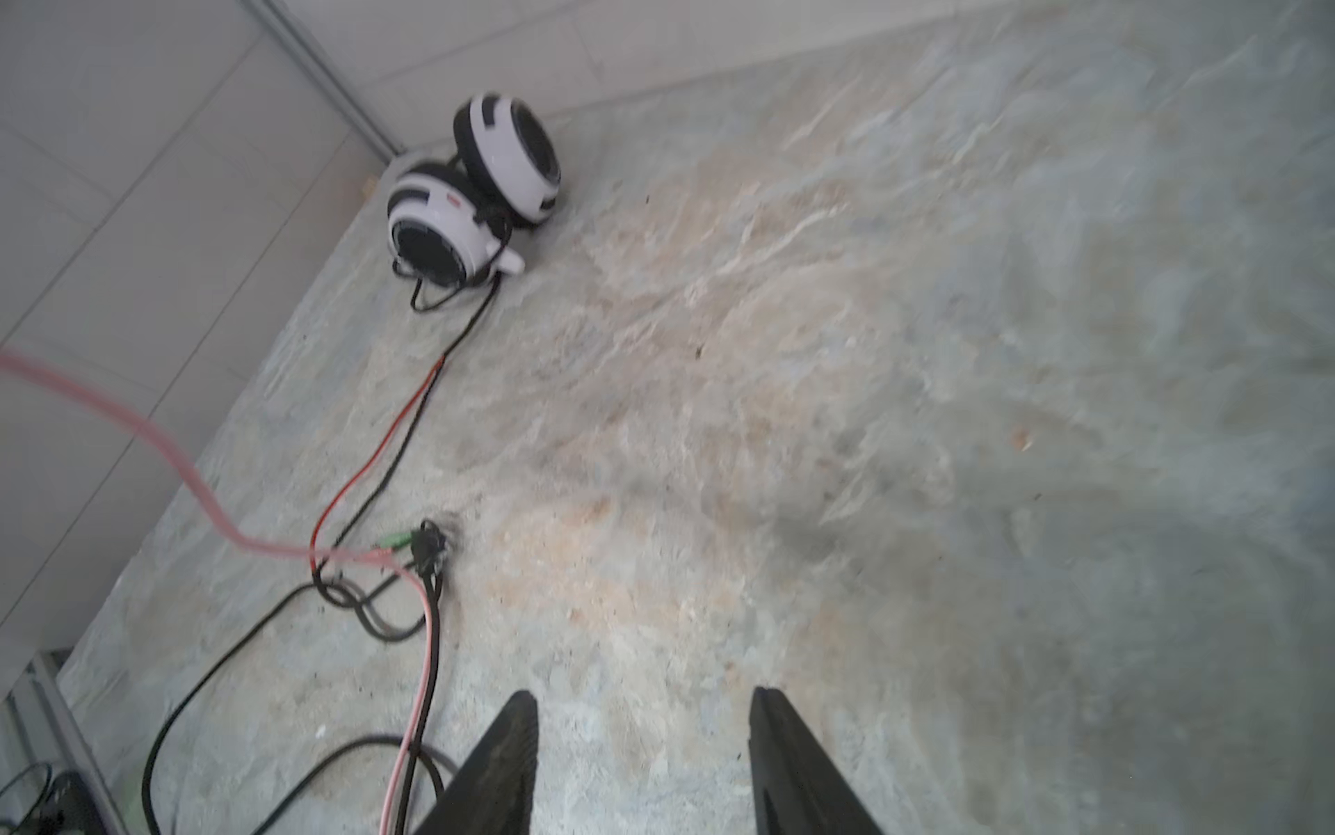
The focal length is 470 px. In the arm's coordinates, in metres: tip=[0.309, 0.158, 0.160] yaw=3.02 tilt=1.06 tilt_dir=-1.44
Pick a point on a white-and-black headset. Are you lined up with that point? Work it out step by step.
White-and-black headset: pixel (456, 210)
Spot straight below the gripper: (772, 731)
Offset right in the image ≈ -0.184 m
Offset up in the image ≈ 0.346 m
Image right, in the arm's axes = (cos(yaw), sin(yaw)) = (cos(3.02), sin(3.02)) = (-0.993, 0.121)
Image up, in the arm's axes = (-sin(yaw), cos(yaw)) = (-0.121, -0.993)
Move = offset right × image right + offset up × image up = -0.184 × (-0.993, 0.121) + 0.346 × (-0.121, -0.993) = (0.141, -0.366) m
Target = tip + move = (0.309, 0.158) + (0.141, -0.366) = (0.450, -0.208) m
Distance to move = √(0.141² + (-0.366)²) = 0.392 m
Lined up (within 0.02 m)? 0.392 ≥ 0.02, so no
